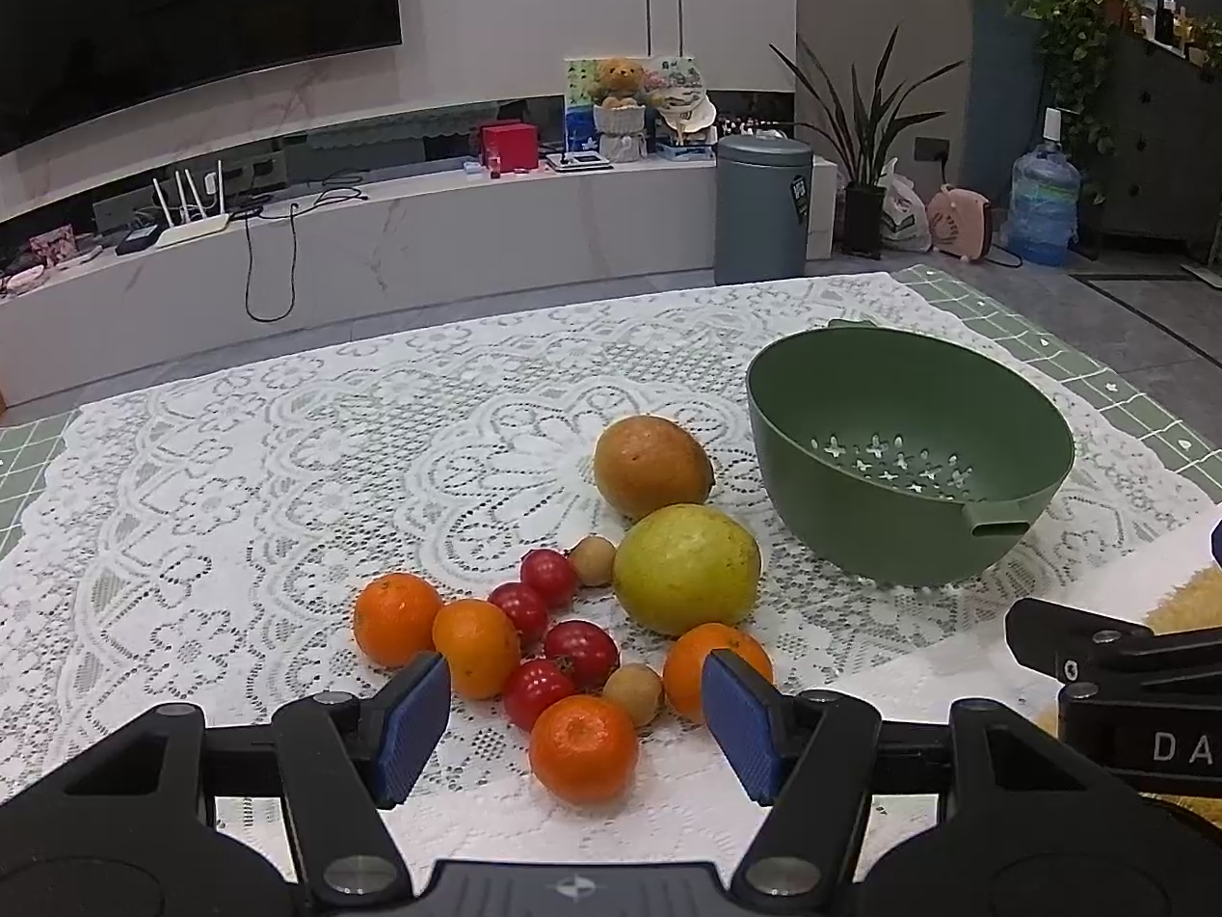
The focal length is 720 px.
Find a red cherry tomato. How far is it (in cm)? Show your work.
Pixel: (583, 649)
Opposite edges: (554, 625), (609, 674)
Size in the image = √((609 − 554)² + (674 − 625)²) = 74 px
True size ≈ 3.4 cm
Depth = focal length × true size ÷ size in the image = 720 × 3.4 ÷ 74 = 33.1 cm
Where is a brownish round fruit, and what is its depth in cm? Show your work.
Pixel: (648, 462)
Opposite edges: (594, 478), (703, 450)
Size in the image = √((703 − 594)² + (478 − 450)²) = 113 px
True size ≈ 6.3 cm
Depth = focal length × true size ÷ size in the image = 720 × 6.3 ÷ 113 = 40.1 cm
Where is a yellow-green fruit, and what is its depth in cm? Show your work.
Pixel: (685, 566)
Opposite edges: (614, 570), (760, 570)
Size in the image = 760 − 614 = 146 px
True size ≈ 6.8 cm
Depth = focal length × true size ÷ size in the image = 720 × 6.8 ÷ 146 = 33.5 cm
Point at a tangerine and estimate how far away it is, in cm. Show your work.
Pixel: (396, 609)
Opposite edges: (383, 666), (405, 574)
Size in the image = √((405 − 383)² + (666 − 574)²) = 95 px
True size ≈ 4.5 cm
Depth = focal length × true size ÷ size in the image = 720 × 4.5 ÷ 95 = 34.1 cm
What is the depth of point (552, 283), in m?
1.862
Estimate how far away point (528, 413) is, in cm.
53.7
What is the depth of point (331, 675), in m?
0.335
